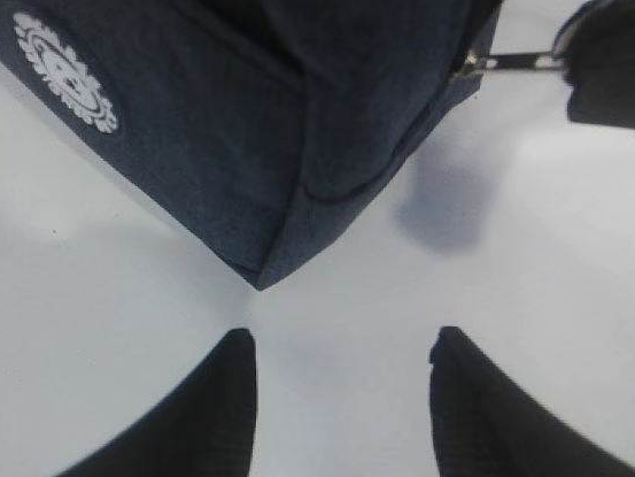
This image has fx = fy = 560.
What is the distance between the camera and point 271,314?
213 mm.
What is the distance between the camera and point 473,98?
232 mm.
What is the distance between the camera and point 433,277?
218 mm.
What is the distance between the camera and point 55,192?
219 mm.
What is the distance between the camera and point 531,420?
82 mm.
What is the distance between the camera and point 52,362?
208 mm.
